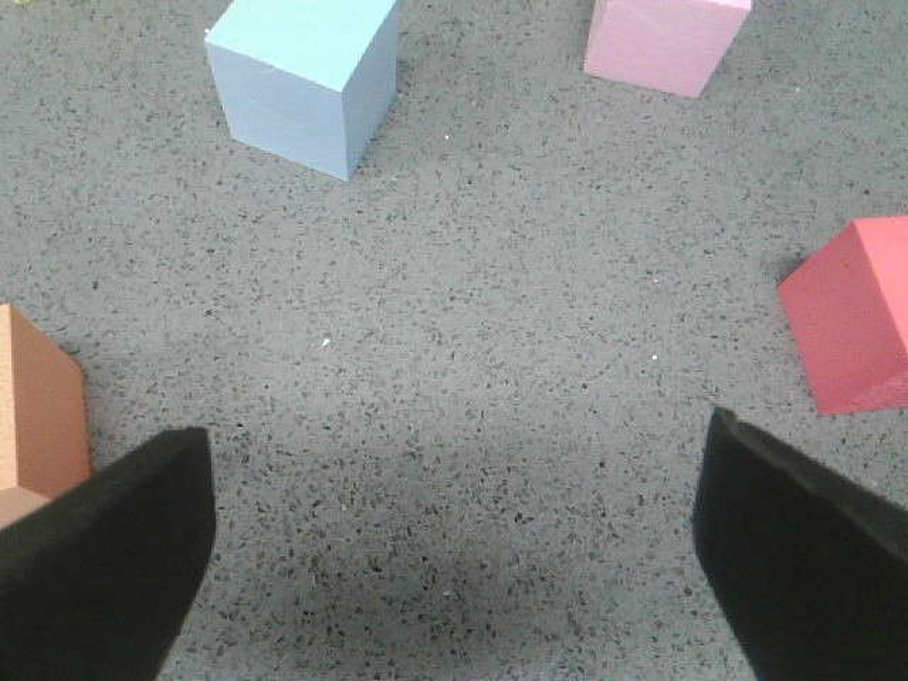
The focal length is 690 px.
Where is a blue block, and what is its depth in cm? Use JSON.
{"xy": [304, 70], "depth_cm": 27.6}
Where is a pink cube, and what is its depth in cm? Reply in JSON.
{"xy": [846, 297], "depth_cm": 27.9}
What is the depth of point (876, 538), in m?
0.068
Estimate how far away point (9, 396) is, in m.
0.212
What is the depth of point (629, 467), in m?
0.282
